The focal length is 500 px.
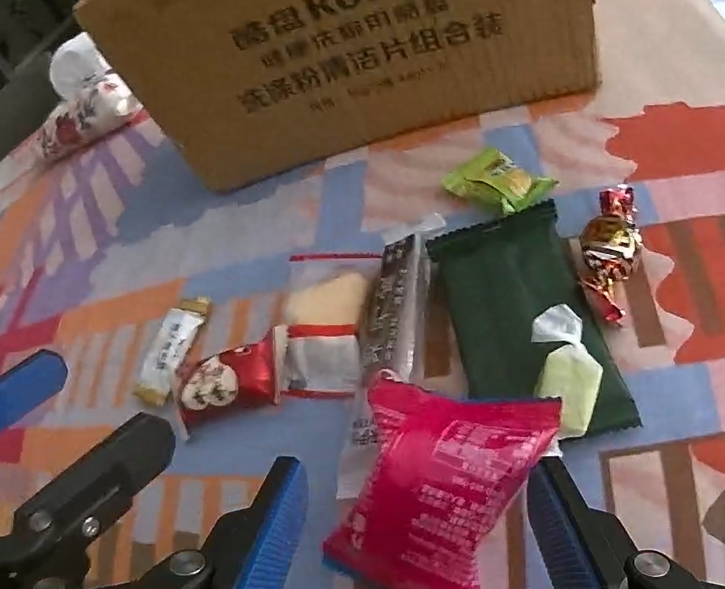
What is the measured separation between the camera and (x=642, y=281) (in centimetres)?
15.8

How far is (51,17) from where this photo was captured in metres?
2.369

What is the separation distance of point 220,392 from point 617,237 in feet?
0.507

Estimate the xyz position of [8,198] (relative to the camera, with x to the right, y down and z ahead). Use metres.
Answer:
(-0.513, -0.146, 0.578)

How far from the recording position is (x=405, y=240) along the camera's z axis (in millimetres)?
186

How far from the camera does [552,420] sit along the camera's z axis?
12.0 centimetres

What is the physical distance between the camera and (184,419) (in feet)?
0.630

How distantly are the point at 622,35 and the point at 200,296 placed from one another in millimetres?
288

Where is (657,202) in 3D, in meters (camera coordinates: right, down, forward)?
(0.117, -0.039, 0.173)

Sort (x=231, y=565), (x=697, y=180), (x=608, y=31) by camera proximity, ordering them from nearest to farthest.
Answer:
1. (x=231, y=565)
2. (x=697, y=180)
3. (x=608, y=31)

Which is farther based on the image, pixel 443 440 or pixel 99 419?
pixel 99 419

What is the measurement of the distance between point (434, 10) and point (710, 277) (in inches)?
6.23

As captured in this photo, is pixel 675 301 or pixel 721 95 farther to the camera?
pixel 721 95

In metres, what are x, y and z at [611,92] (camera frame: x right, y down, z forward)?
(0.125, -0.107, 0.220)

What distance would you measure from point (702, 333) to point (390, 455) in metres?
0.111

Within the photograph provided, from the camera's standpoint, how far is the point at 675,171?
17.8cm

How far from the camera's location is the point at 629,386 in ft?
0.460

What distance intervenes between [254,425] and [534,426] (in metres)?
0.113

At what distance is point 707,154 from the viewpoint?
0.576ft

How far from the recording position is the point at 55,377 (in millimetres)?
167

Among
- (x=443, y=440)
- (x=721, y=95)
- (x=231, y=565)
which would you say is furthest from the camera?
(x=721, y=95)

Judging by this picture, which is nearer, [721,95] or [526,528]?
[526,528]

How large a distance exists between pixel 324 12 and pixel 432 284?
0.129 m
